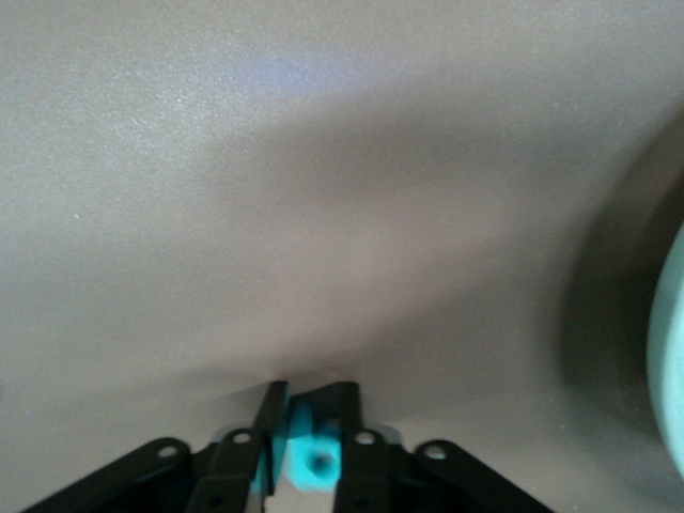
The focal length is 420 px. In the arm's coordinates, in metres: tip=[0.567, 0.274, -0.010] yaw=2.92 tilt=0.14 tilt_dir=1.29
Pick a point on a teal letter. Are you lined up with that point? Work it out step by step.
Teal letter: pixel (309, 454)
Spot straight below the gripper: (317, 408)
Gap right in the picture ~ -0.001 m
Gap up in the picture ~ -0.003 m
Picture right, in the arm's axes = (cos(yaw), sin(yaw)) = (cos(2.92), sin(2.92)) = (-0.976, 0.220)
Picture up, in the arm's axes = (-sin(yaw), cos(yaw)) = (-0.220, -0.976)
Move = gap right * picture right + gap up * picture up = -0.001 * (-0.976, 0.220) + (-0.003) * (-0.220, -0.976) = (0.002, 0.003) m
New position = tip + move = (0.567, 0.274) + (0.002, 0.003) = (0.569, 0.277) m
Distance to move = sqrt(0.002**2 + 0.003**2) = 0.004 m
Lined up (within 0.02 m)? 0.004 < 0.02, so yes
